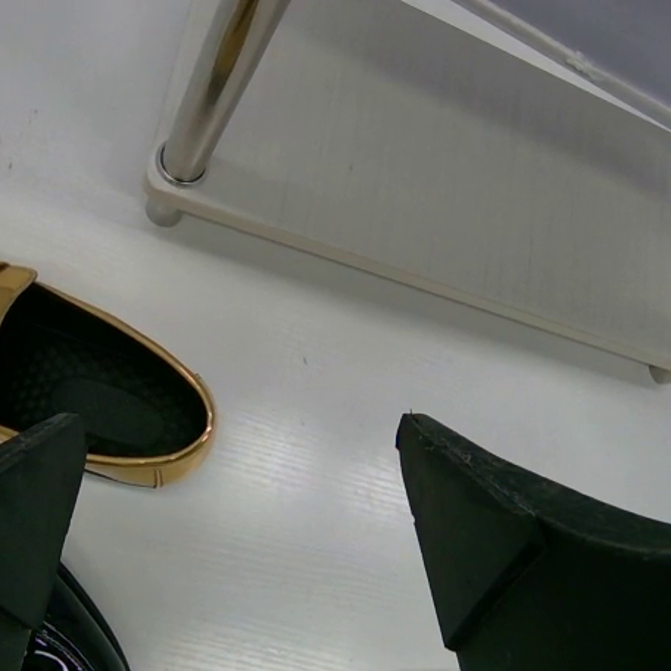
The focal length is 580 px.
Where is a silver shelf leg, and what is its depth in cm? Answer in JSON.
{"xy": [245, 25], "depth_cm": 21.2}
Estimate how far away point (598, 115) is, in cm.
44.8
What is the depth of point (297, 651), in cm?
37.0
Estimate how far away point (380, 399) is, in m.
0.418
